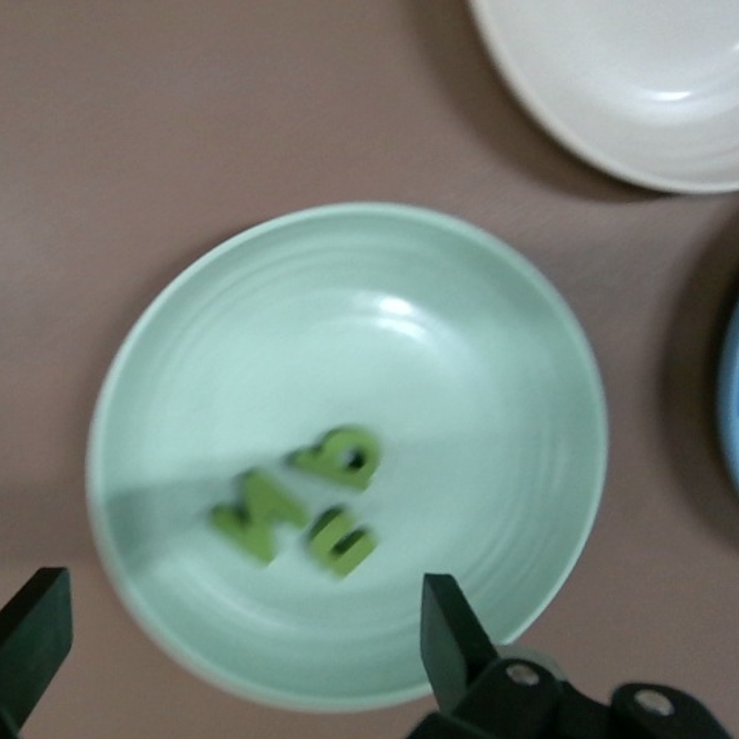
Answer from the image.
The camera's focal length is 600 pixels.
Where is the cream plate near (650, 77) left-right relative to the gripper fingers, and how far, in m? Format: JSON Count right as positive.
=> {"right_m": 0.157}
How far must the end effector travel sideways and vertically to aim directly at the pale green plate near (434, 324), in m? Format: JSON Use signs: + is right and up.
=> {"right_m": 0.071, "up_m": 0.076}
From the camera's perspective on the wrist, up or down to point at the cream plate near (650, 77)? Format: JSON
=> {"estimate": "up"}
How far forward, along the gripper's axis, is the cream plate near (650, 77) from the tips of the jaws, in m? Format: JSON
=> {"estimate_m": 0.089}
